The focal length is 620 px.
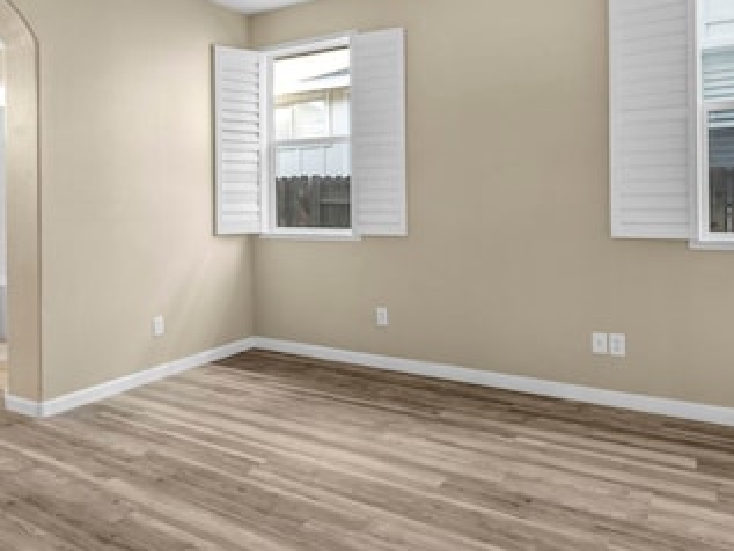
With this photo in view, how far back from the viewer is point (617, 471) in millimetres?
2955

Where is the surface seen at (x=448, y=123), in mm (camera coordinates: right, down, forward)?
(525, -1023, 4049)

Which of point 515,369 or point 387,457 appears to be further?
point 515,369

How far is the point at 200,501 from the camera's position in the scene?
259 centimetres

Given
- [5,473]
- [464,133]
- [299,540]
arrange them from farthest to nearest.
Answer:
[464,133], [5,473], [299,540]

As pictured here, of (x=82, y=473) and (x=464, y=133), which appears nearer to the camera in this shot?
(x=82, y=473)

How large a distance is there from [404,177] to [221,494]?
2.41 metres

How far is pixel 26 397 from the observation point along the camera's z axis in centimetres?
349

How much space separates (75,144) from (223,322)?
6.00 feet

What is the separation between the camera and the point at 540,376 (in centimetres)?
397

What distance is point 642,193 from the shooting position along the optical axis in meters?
3.49

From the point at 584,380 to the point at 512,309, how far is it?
1.85ft

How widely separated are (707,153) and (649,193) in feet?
1.12

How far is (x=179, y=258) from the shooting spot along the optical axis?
430cm

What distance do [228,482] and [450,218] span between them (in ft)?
7.22

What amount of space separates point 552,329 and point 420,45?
203cm

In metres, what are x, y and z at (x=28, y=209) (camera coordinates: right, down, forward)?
(-1.94, -0.38, 3.35)

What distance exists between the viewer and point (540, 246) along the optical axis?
385 centimetres

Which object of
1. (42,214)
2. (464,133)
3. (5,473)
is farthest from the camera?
(464,133)

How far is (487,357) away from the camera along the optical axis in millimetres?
4133

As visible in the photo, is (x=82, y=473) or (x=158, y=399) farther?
(x=158, y=399)

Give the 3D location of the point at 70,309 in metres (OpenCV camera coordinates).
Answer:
(-1.76, 0.19, 3.55)

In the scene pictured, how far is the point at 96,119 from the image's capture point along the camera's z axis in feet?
11.7
